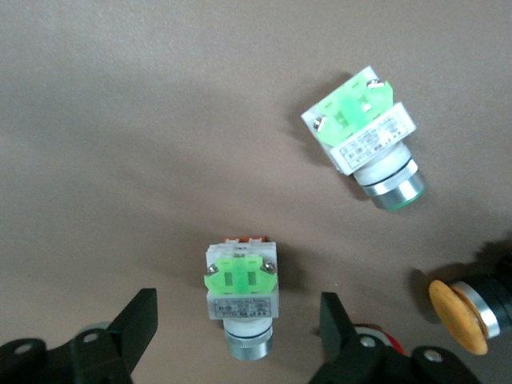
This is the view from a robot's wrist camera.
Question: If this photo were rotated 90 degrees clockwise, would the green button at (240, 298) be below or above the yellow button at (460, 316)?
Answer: Above.

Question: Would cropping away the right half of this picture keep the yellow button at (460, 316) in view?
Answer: No.

